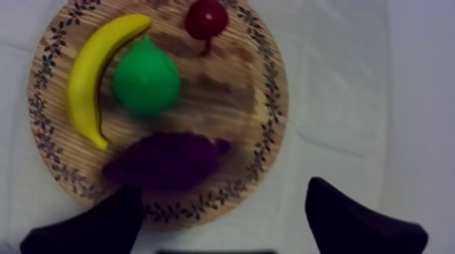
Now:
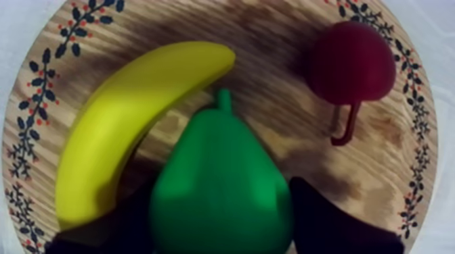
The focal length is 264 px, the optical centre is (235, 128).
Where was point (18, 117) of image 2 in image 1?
[43, 55]
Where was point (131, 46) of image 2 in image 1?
[103, 19]
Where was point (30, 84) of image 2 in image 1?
[51, 38]
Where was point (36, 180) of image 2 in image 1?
[51, 89]
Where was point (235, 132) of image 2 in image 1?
[151, 44]
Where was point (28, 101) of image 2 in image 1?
[49, 47]
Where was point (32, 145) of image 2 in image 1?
[50, 69]
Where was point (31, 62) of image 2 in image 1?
[52, 27]
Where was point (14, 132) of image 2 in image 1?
[39, 63]
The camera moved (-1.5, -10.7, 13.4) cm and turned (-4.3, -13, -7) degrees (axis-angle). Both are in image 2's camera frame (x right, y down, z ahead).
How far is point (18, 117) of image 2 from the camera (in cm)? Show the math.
In image 1: (43, 55)
Lens distortion: too large to triangulate
Depth by eye ~ 11.0 cm
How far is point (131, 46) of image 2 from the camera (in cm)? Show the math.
In image 1: (103, 19)
Lens distortion: too large to triangulate
Depth by eye ~ 12.2 cm
